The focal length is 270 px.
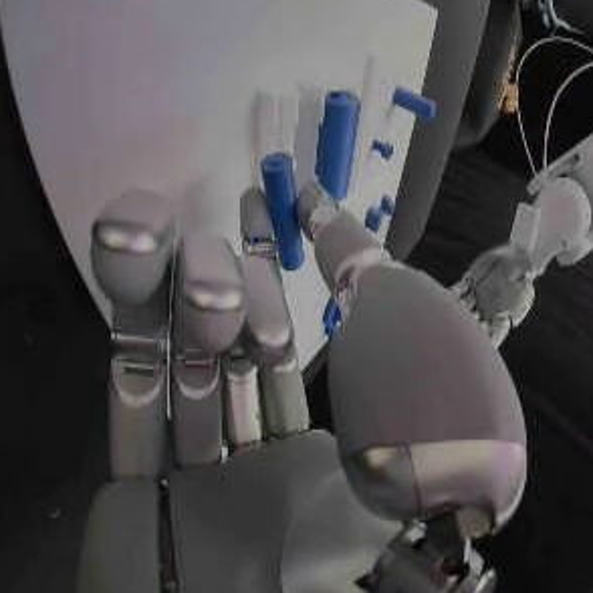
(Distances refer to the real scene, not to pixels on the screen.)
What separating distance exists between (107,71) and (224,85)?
5.8 cm

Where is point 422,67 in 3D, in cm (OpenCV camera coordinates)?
(15.3, -22.3, 26.2)

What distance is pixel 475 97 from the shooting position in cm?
100.0

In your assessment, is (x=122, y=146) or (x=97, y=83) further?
(x=122, y=146)

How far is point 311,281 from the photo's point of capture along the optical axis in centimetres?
29.0

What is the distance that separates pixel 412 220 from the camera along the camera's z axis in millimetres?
586

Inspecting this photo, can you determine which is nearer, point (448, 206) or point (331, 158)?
point (331, 158)

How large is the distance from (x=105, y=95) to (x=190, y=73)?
39 mm

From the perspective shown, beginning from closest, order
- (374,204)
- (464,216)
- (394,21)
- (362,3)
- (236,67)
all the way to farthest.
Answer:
1. (236,67)
2. (362,3)
3. (394,21)
4. (374,204)
5. (464,216)

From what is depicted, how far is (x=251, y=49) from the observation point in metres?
0.116

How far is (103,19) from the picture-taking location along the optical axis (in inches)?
2.50

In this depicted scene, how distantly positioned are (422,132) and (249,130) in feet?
1.154

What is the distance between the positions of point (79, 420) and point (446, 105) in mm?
624

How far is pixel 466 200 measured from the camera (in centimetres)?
153.0

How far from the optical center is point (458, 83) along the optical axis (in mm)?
423

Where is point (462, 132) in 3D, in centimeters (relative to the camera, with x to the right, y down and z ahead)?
(81.2, -63.7, 107.4)

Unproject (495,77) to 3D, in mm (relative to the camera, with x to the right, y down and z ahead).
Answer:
(942, -825, 906)

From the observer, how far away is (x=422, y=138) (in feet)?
1.260

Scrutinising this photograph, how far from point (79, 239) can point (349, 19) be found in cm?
19.7

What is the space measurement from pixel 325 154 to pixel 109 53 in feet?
0.434

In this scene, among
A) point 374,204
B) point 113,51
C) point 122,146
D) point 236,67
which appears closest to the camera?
point 113,51

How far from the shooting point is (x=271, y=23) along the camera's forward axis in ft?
0.378

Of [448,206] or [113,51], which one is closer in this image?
[113,51]
